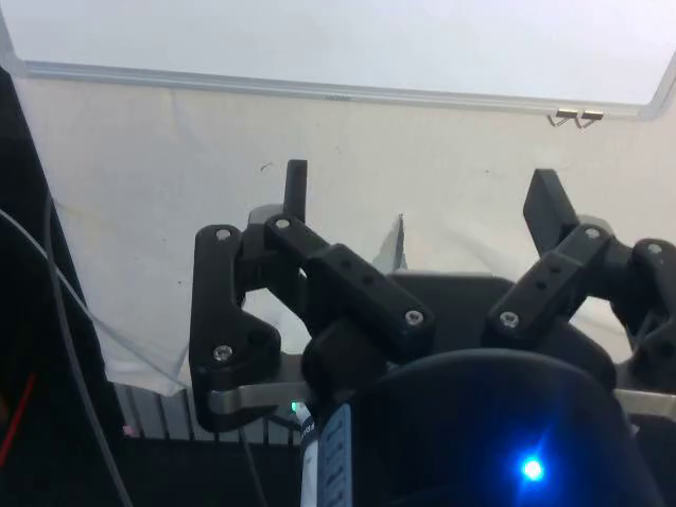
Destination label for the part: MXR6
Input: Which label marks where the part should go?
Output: The part should go to the place labelled MXR6.
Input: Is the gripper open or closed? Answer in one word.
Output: Open
Input: Which of the whiteboard located at 317,41 and the point at 64,414 is the camera farther from?
Output: The point at 64,414, I'd say.
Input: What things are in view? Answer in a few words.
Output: Gripper, whiteboard, clips, white sheet, cables
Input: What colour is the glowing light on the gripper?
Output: The glowing light on the gripper is blue.
Input: Depth of the point at 134,60 from the viewer (inches)?
Output: Depth: 22.6 inches.
